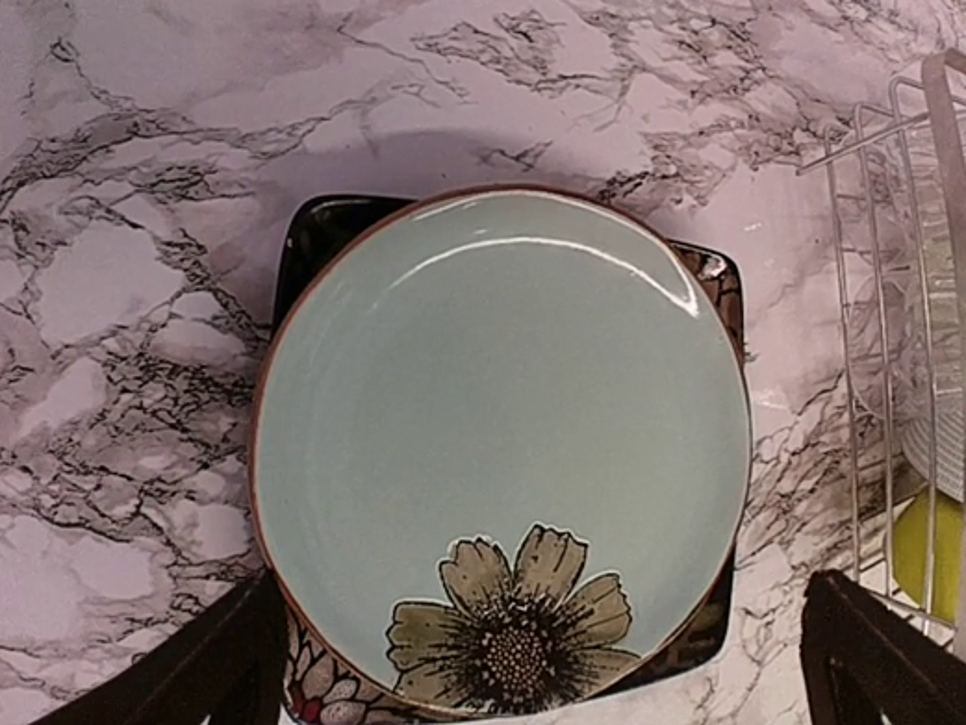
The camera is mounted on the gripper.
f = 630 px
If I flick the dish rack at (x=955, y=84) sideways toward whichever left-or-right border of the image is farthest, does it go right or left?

left

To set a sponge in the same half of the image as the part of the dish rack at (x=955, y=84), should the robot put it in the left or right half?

right

